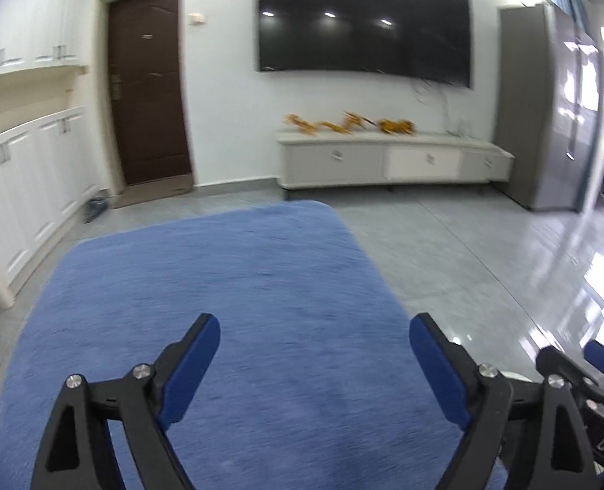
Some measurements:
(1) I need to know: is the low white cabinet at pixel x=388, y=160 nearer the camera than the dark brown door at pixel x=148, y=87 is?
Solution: Yes.
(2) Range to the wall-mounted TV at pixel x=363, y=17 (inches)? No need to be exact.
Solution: 47in.
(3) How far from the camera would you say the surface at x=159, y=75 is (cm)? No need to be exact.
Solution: It's roughly 176cm from the lens.
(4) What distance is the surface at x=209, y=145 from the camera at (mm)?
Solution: Approximately 1631mm.
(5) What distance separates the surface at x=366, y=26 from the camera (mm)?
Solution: The camera is 1224mm from the surface at x=366, y=26.
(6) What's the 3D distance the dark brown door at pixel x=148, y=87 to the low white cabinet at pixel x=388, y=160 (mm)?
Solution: I get 2123mm.
